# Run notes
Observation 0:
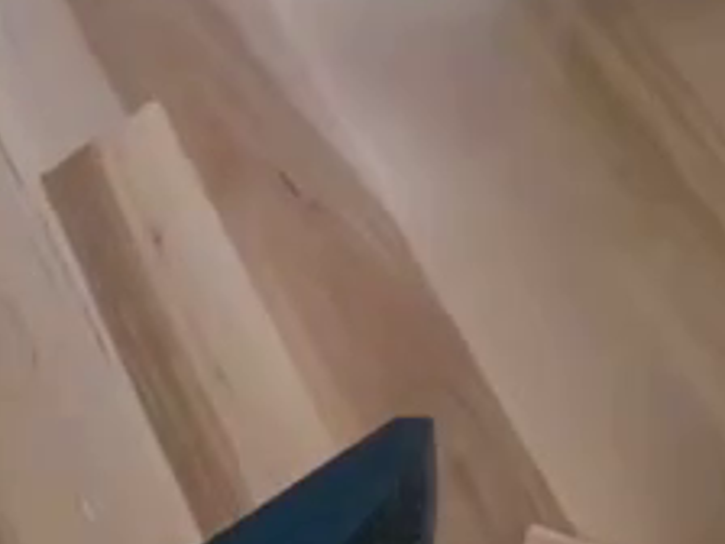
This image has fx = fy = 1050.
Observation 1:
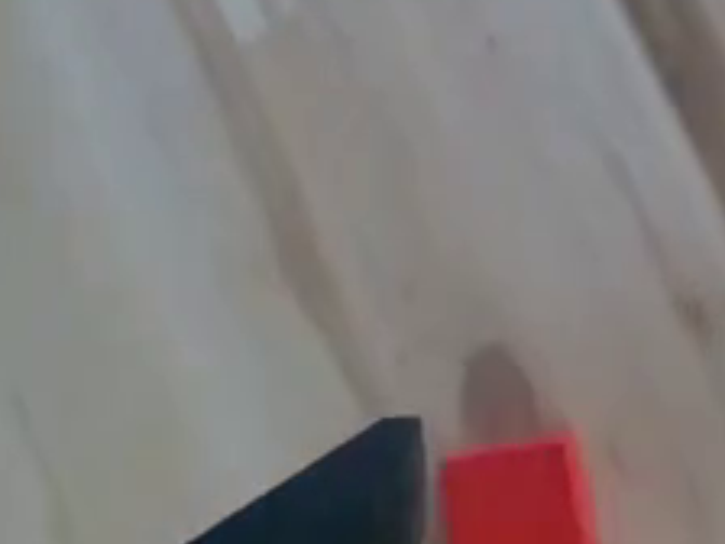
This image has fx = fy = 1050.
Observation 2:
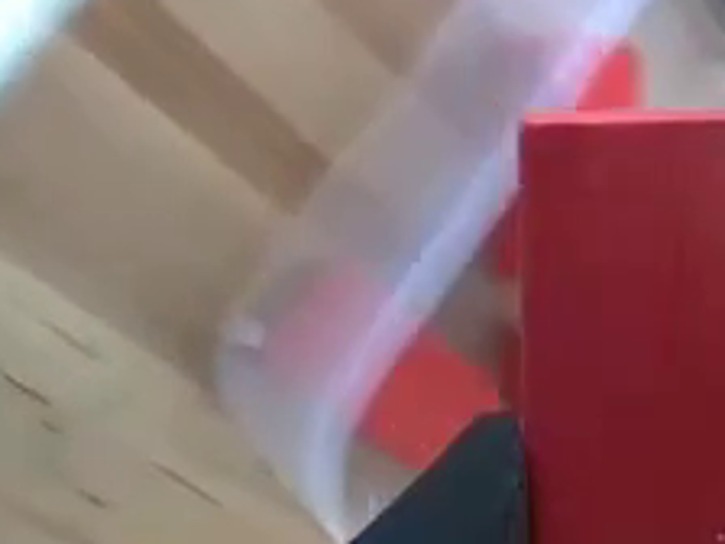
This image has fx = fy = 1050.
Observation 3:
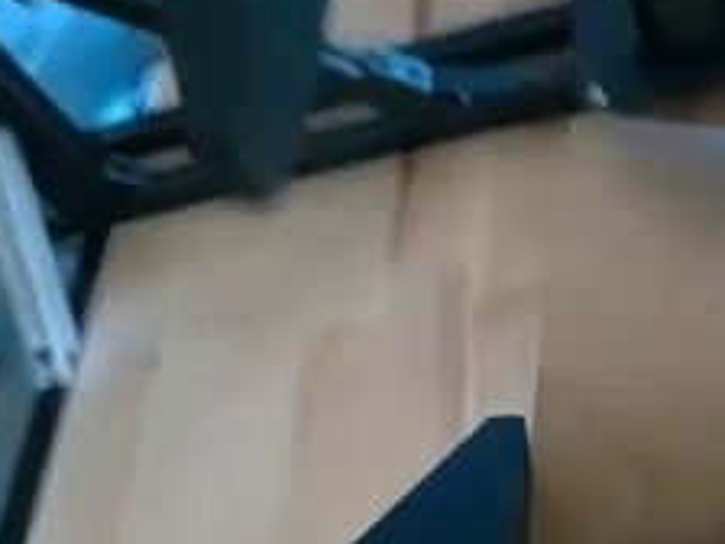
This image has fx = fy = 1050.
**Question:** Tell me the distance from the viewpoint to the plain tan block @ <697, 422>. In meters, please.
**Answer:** 0.090 meters

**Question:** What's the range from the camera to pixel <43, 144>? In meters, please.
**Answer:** 0.613 meters

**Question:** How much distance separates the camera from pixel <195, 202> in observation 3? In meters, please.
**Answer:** 0.646 meters

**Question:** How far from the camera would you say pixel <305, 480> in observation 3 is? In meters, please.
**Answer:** 0.496 meters

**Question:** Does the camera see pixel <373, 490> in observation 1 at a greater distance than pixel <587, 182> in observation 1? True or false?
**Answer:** False

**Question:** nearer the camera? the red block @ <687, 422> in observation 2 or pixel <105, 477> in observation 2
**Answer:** The red block @ <687, 422> in observation 2

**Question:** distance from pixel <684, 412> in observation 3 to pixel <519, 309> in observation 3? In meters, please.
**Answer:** 0.410 meters

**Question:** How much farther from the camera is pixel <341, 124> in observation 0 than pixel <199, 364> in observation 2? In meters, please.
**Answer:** 0.047 meters

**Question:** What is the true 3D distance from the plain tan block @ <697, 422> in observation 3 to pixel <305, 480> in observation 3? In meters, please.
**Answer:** 0.418 meters

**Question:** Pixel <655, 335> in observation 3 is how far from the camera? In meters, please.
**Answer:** 0.093 meters

